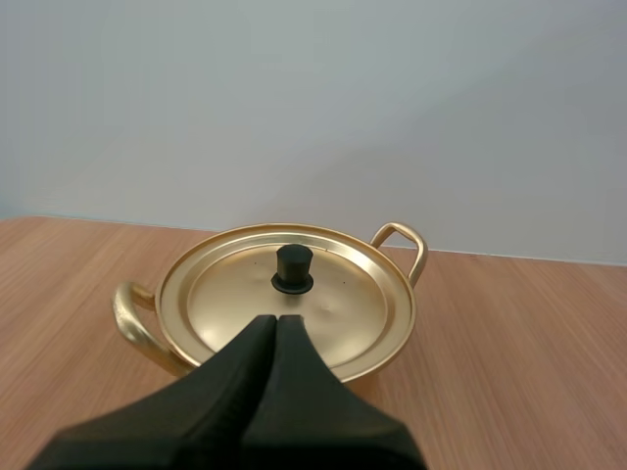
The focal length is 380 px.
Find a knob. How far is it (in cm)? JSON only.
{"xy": [292, 278], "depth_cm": 23.4}
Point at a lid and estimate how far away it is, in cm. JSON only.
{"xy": [320, 274], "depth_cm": 26.5}
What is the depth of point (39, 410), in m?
0.236
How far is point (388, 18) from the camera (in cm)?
33.1
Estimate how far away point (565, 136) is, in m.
0.383
